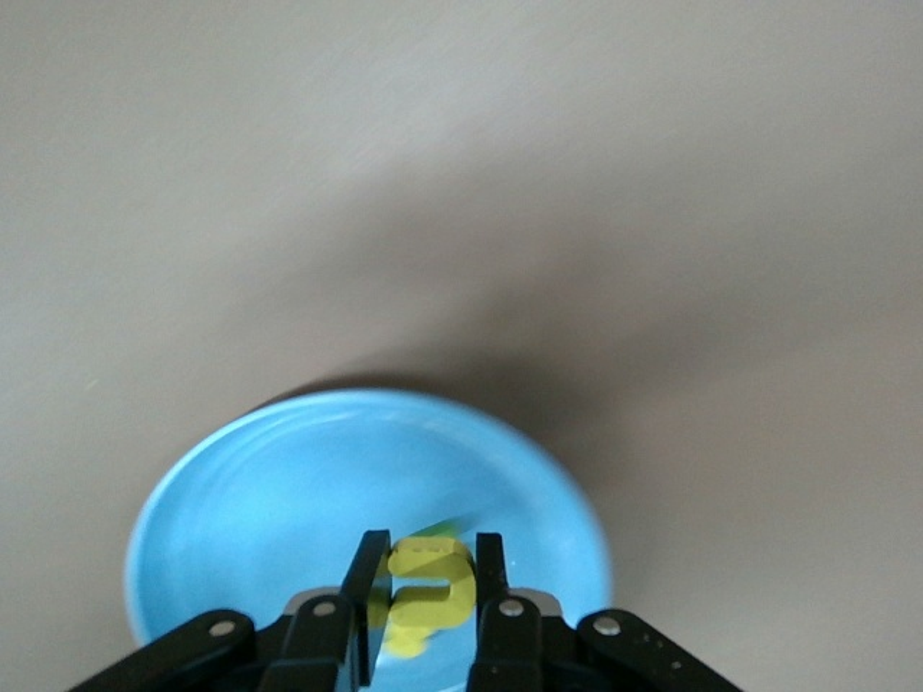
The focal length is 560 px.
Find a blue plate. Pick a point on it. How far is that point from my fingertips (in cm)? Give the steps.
Where the fingertips would meet: at (430, 563), depth ≈ 16.4 cm
Blue plate: at (257, 519), depth ≈ 24.0 cm
Ahead = object depth − fingertip depth = 24.0 − 16.4 = 7.6 cm
Right of the fingertips ≈ -8.0 cm
Down from the fingertips ≈ 1.0 cm
Distance = √(ahead² + right² + down²) = √(7.6² + (-8.0)² + 1.0²) = 11.1 cm
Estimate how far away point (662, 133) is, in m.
0.203
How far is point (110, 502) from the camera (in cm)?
24.0
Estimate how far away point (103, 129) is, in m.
0.194
